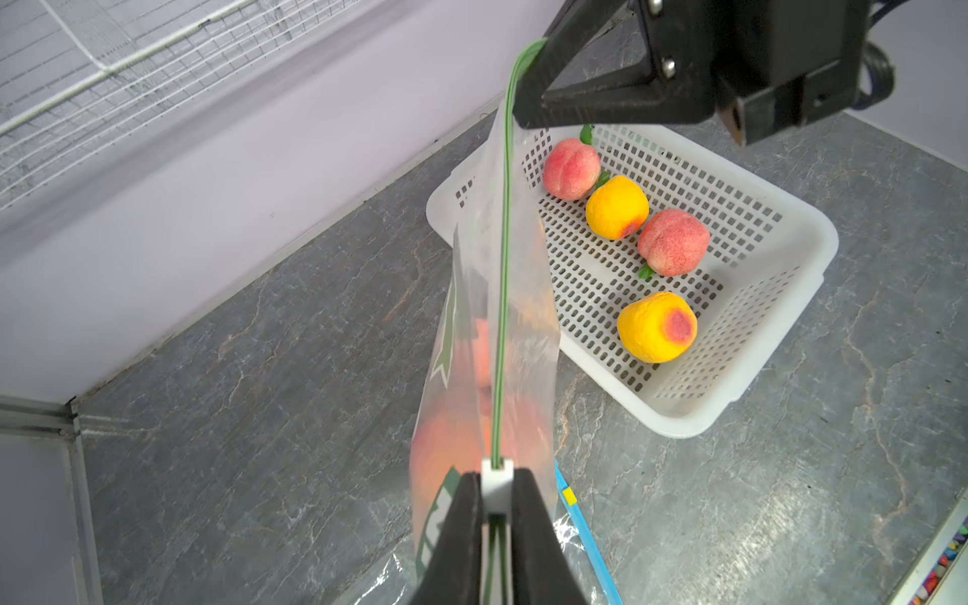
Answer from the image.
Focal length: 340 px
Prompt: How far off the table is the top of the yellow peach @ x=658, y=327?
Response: approx. 7.6cm

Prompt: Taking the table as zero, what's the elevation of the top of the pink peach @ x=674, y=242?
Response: approx. 7.7cm

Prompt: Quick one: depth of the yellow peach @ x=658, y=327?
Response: approx. 33.2cm

